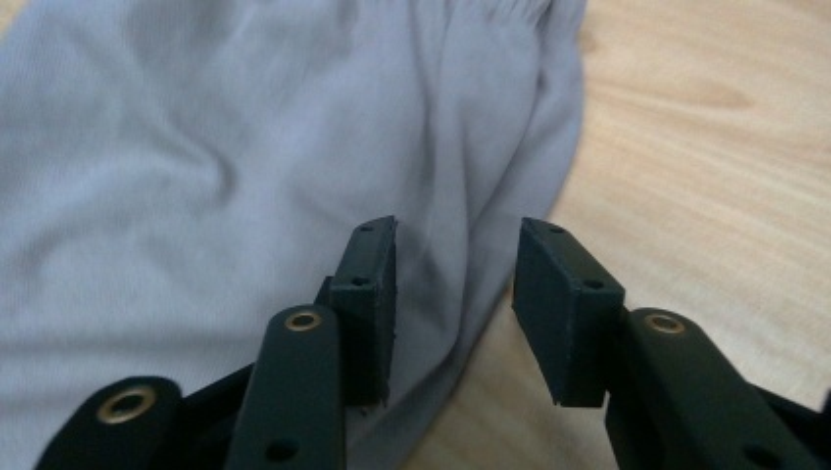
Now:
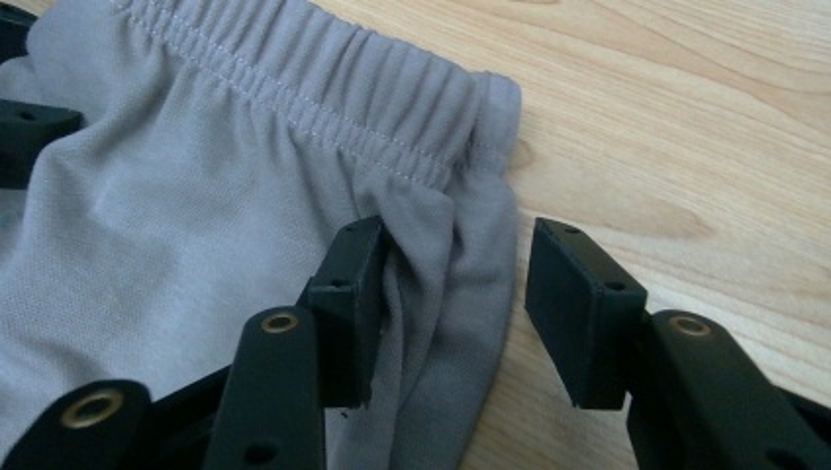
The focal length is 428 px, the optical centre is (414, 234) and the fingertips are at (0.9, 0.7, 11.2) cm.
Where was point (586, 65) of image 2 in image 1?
out of view
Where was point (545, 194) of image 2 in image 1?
[608, 71]
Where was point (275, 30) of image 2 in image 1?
out of view
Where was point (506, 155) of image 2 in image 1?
[576, 31]
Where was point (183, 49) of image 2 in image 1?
out of view
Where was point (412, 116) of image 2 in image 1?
out of view
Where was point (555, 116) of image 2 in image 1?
[617, 16]
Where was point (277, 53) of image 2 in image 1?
out of view
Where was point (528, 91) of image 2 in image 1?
out of view
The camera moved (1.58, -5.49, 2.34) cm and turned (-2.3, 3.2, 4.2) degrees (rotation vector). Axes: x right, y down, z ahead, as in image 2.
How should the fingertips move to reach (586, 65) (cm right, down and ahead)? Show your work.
Same point in image 1: out of view, so can't triangulate
Depth by eye ≈ 13.8 cm
Right of the camera = (x - centre x) × depth / focal length = (586 - 414) × 13.8 / 428 = 5.5 cm
Down from the camera = (y - centre y) × depth / focal length = (65 - 234) × 13.8 / 428 = -5.4 cm
Offset = (right, down, depth) - fingertips = (5.5, -5.4, 13.8) - (0.9, 0.7, 11.2) = (4.6, -6.1, 2.6) cm
If I closed now, would that point be between the fingertips? no
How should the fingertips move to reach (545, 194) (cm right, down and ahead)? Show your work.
Same point in image 1: (608, 71)
Lens distortion: small
Without the rotation = (608, 71) rotated by (2.3, -3.2, -4.2) degrees = (570, 42)
Disparity in y = 42 - 194 = -152 px
Pixels from centre = 42 - 234 = -192 px
Depth = (focal length × move down - pixels from centre × move ahead) / disparity = (428 × (-5.49) - (-192) × 2.34) / (-152) = (-2349.72 - (-449.28)) / (-152) = -1900.44 / (-152) = 12.5 cm
Right of the camera = (x - centre x) × depth / focal length = (545 - 414) × 12.5 / 428 = 3.8 cm
Down from the camera = (y - centre y) × depth / focal length = (194 - 234) × 12.5 / 428 = -1.2 cm
Offset = (right, down, depth) - fingertips = (3.8, -1.2, 12.5) - (0.9, 0.7, 11.2) = (2.9, -1.9, 1.3) cm
If I closed now, would that point be between the fingertips? no
